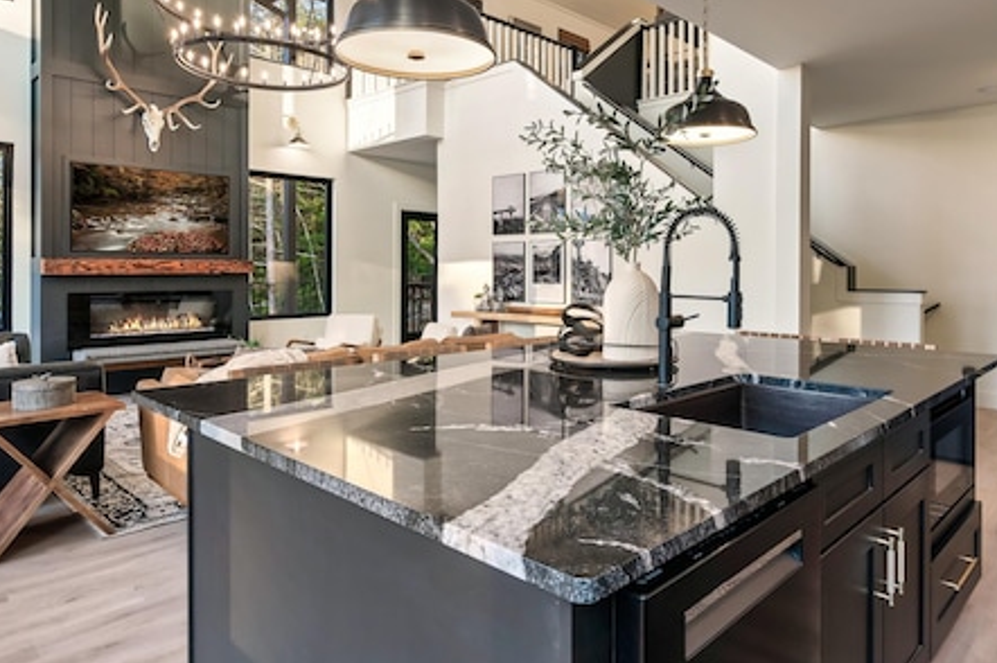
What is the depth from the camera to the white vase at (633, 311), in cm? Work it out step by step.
Opposite edges: (632, 260), (632, 362)
True size parallel to the image plane ≈ 32.4 cm
Size in pixels = 362 − 260 = 102 px
Focal length ≈ 680 px
Distance from the camera = focal length × true size / size in pixels = 680 × 32.4 / 102 = 216.0 cm
